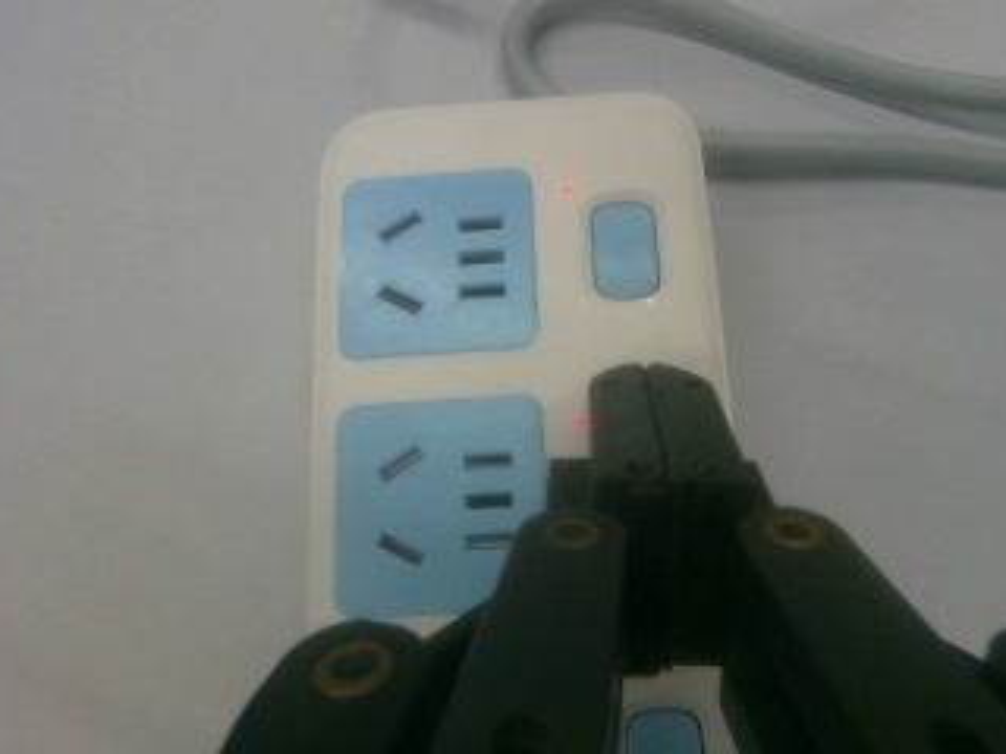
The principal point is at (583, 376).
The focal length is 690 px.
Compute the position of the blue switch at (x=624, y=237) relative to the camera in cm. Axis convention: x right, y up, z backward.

0.7, 2.4, -12.0

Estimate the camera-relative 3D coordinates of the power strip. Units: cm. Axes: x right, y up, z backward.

-1.2, 2.2, -12.0

